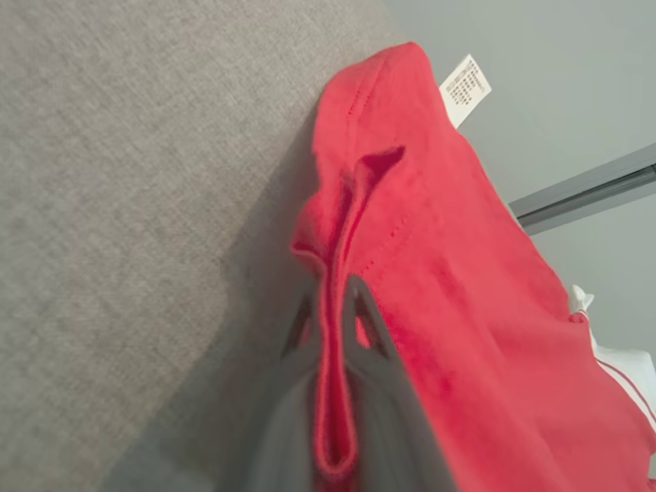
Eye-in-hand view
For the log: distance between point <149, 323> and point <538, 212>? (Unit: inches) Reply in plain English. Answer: As the crow flies, point <149, 323> to point <538, 212> is 26.7 in.
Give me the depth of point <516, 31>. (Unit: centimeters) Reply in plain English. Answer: Point <516, 31> appears at a camera distance of 54.6 cm.
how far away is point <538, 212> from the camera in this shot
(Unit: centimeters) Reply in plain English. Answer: The estimated depth of point <538, 212> from the camera is 67.8 cm.
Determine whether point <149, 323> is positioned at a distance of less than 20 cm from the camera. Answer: yep
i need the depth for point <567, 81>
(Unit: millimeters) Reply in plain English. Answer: Point <567, 81> sits 560 mm from the camera.
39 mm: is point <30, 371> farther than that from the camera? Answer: yep
